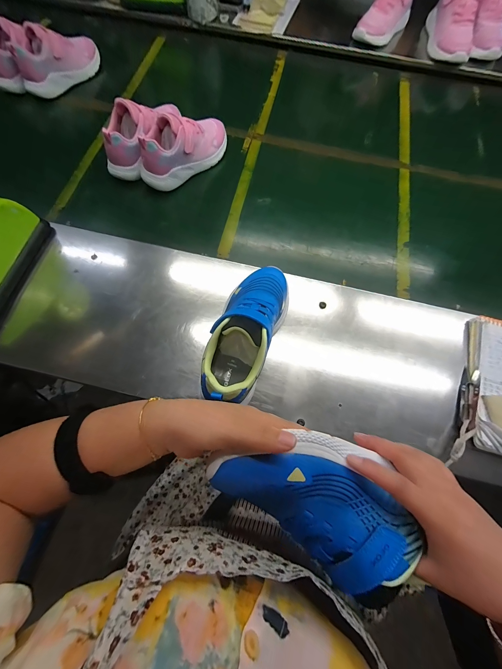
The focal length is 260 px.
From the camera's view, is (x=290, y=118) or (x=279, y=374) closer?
(x=279, y=374)

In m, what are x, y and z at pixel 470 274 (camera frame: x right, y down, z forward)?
(0.606, -0.166, 0.714)

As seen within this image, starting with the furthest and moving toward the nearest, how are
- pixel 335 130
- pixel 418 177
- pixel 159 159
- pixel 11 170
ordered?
1. pixel 335 130
2. pixel 418 177
3. pixel 11 170
4. pixel 159 159

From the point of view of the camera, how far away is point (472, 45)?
670 millimetres

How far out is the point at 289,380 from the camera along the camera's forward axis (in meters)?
0.399

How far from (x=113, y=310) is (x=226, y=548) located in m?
0.376

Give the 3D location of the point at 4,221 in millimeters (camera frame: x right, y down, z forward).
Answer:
(-377, -172, 394)

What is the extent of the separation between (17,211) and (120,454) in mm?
425

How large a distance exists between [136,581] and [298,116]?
4.367 ft

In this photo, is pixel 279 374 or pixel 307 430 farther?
pixel 279 374

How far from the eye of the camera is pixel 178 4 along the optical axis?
2.398ft

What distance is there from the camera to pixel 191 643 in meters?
0.165

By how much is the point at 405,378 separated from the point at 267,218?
40.2cm

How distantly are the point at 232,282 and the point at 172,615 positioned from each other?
0.393 meters

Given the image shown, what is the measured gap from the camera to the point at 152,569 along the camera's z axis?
0.190 m

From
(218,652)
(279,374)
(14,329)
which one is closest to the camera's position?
(218,652)

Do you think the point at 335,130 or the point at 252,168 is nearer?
the point at 252,168

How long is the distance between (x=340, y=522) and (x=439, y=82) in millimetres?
1128

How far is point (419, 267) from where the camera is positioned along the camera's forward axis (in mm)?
521

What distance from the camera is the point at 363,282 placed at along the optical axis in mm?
503

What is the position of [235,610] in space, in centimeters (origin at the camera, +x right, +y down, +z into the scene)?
(-1.1, 20.3, 19.0)

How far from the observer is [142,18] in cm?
72.9

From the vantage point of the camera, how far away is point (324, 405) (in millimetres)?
385
